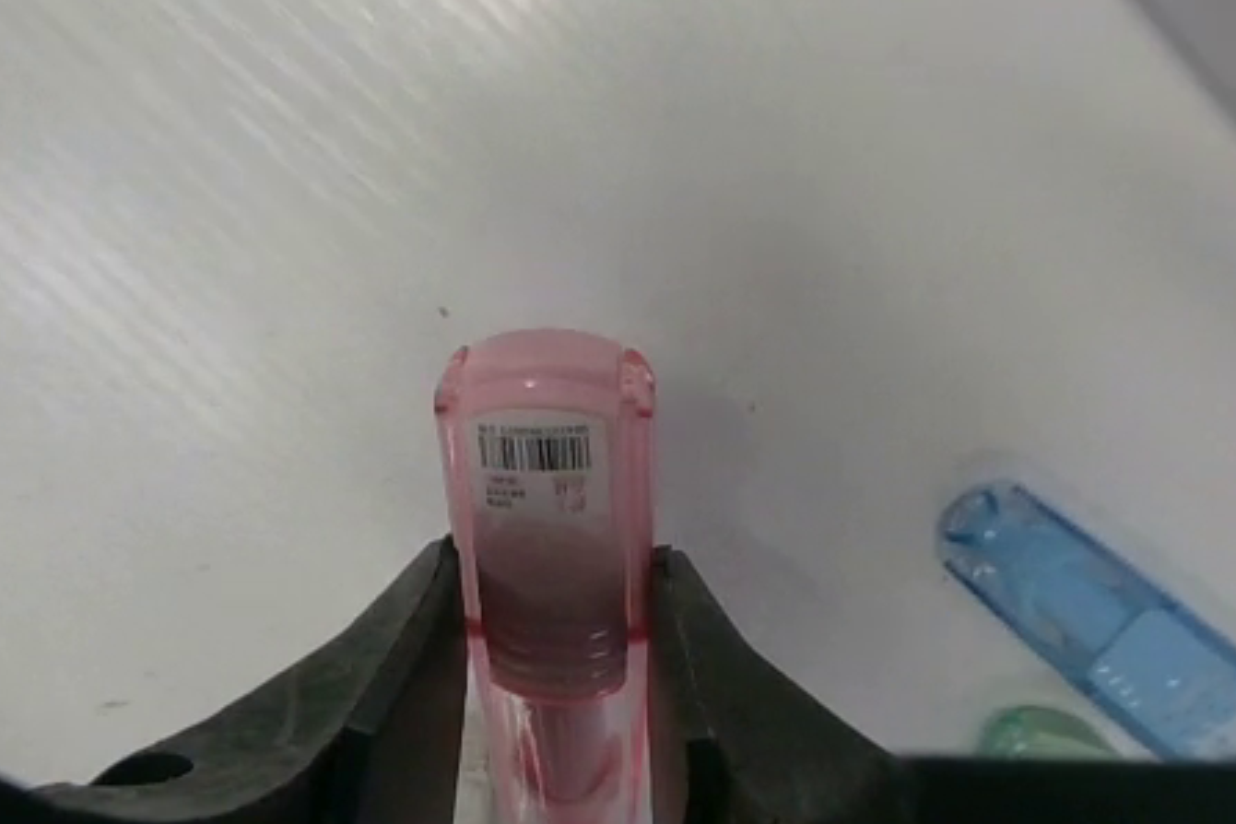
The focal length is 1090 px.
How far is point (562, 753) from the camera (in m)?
0.149
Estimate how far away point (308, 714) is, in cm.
8.7
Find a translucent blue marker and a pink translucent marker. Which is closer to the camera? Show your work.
Translucent blue marker: at (1118, 640), depth ≈ 19.3 cm
Pink translucent marker: at (548, 410), depth ≈ 12.3 cm
Comparison: 12.3 < 19.3
Closer: pink translucent marker
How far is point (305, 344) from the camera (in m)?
0.183
